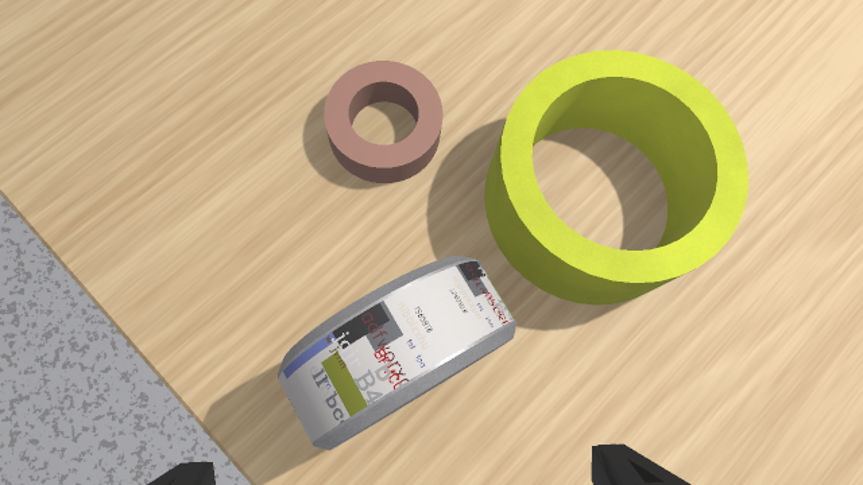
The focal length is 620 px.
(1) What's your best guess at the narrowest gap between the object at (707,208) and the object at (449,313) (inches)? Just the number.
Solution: 1
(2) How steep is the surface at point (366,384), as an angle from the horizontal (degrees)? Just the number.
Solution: 21
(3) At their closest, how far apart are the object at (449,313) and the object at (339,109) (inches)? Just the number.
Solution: 2
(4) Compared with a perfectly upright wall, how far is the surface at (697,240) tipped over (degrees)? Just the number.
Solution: 90
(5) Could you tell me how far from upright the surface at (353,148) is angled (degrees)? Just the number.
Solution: 89
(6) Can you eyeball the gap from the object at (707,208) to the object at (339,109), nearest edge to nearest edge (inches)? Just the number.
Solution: 1
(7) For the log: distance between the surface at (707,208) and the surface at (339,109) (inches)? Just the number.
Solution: 6
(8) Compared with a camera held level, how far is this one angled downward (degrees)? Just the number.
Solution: 74
